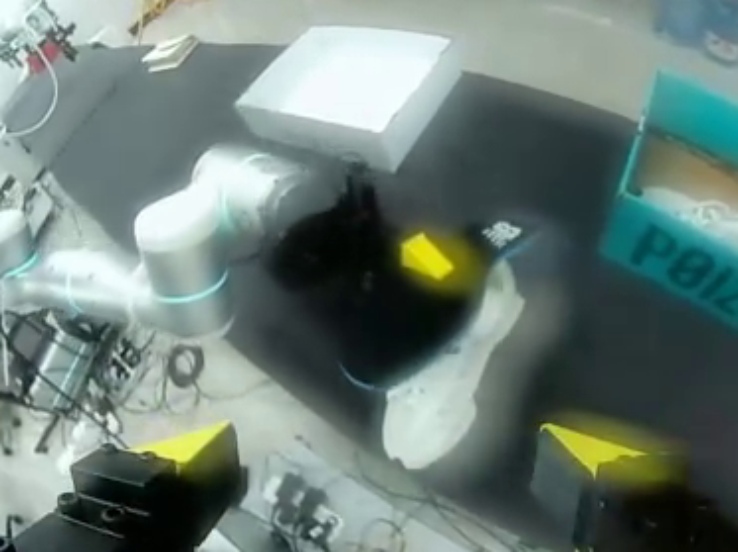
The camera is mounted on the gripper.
Question: Who's closer to the camera, the surface at 671,64 or the surface at 351,212?
Answer: the surface at 351,212

Question: In this picture, how far from the camera is the surface at 299,18? In meters, please.
Answer: 2.66 metres

Question: Farther one, the surface at 600,34 or the surface at 475,149?
Answer: the surface at 600,34

Question: Quick one: depth of the surface at 188,30? In meters, please.
Answer: 3.29 metres

